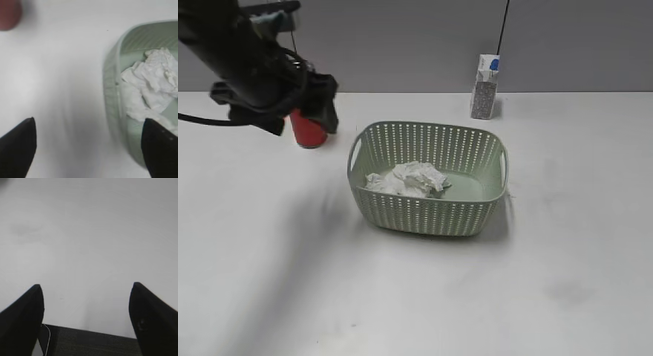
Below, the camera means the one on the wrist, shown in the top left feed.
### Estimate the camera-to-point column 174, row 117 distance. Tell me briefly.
About 0.280 m.

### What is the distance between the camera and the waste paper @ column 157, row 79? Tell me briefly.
Somewhere near 0.263 m.

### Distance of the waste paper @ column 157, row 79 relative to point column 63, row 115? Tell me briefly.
It's about 0.143 m.

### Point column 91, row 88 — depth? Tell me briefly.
Somewhere near 0.256 m.

